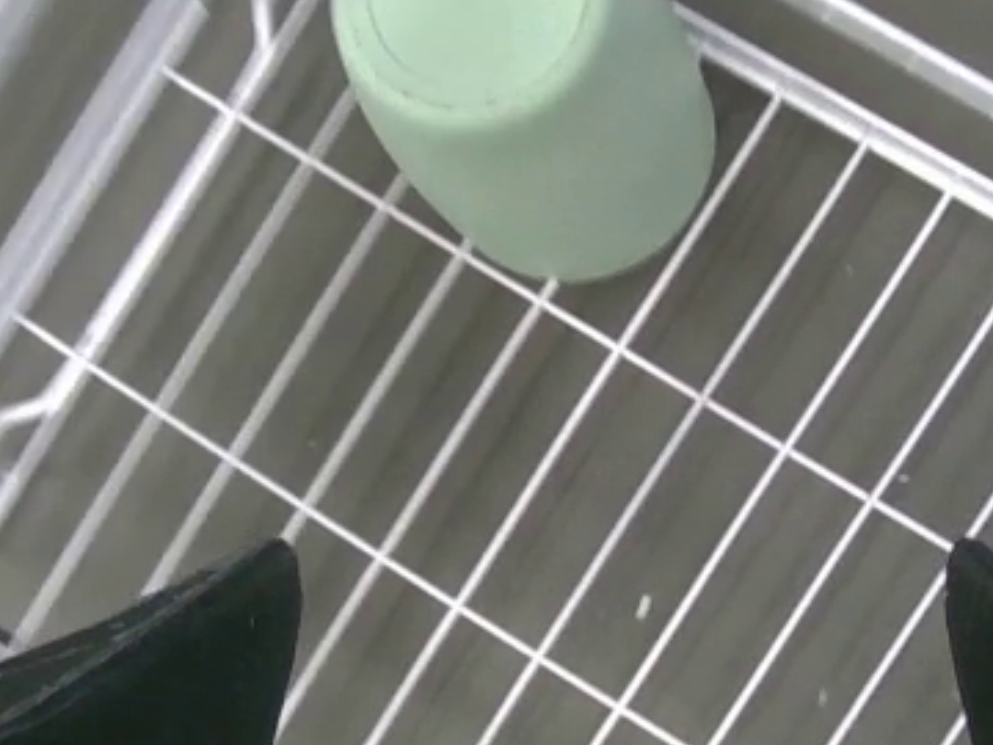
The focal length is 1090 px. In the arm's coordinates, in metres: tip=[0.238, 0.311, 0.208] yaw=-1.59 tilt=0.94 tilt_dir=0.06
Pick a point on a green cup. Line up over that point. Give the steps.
Green cup: pixel (511, 37)
Spot straight below the gripper: (692, 522)
Offset right in the image ≈ -0.025 m
Offset up in the image ≈ 0.090 m
Image right, in the arm's axes = (cos(yaw), sin(yaw)) = (cos(-1.59), sin(-1.59)) = (-0.019, -1.000)
Image up, in the arm's axes = (-sin(yaw), cos(yaw)) = (1.000, -0.019)
Move = offset right * image right + offset up * image up = -0.025 * (-0.019, -1.000) + 0.090 * (1.000, -0.019) = (0.090, 0.023) m
Target = tip + move = (0.238, 0.311) + (0.090, 0.023) = (0.328, 0.334) m
Length of the move = sqrt(0.090^2 + 0.023^2) = 0.093 m
Lined up already (within 0.02 m)? 0.093 >= 0.02, so no
